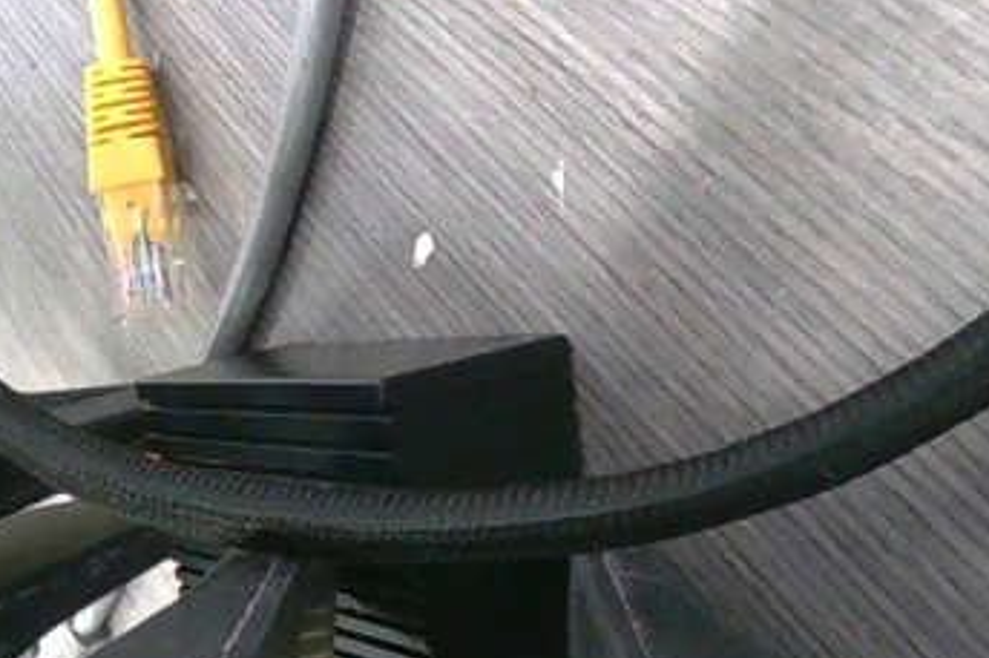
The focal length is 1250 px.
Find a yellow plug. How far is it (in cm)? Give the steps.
Pixel: (119, 93)
Edge pixels: (112, 60), (153, 307)
Span in pixels = √((153 − 112)² + (307 − 60)²) = 250 px
Physical span ≈ 4.7 cm
Depth = focal length × physical span / span in pixels = 1250 × 4.7 / 250 = 23.5 cm
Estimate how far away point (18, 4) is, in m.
0.265
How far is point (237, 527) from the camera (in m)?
0.121
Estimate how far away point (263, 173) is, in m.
0.192
